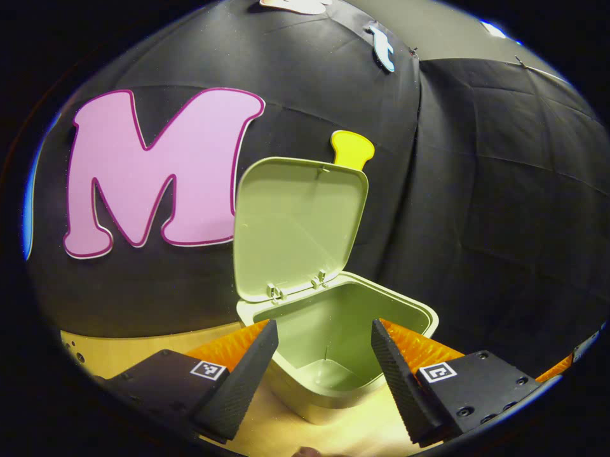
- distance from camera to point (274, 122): 12.5 inches
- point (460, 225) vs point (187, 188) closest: Point (187, 188)
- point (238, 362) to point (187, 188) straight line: 11.1 inches
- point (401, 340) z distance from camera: 3.8 inches
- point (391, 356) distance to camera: 3.3 inches
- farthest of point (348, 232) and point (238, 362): Point (348, 232)
